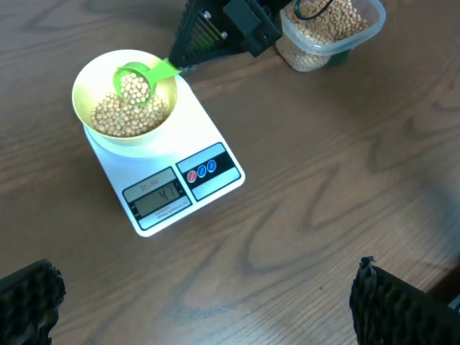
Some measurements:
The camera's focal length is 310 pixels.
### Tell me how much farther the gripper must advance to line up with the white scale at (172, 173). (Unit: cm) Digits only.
27.1

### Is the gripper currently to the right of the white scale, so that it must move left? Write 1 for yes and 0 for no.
1

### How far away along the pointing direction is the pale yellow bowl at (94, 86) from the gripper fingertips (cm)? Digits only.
31.2

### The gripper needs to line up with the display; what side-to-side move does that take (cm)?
left: 5.5

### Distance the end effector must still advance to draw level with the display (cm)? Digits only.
25.3

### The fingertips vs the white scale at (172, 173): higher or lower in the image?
lower

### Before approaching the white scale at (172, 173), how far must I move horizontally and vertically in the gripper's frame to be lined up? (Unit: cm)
left: 4.6 / down: 9.7

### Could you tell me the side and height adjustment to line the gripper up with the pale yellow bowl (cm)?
left: 14.0 / up: 0.1

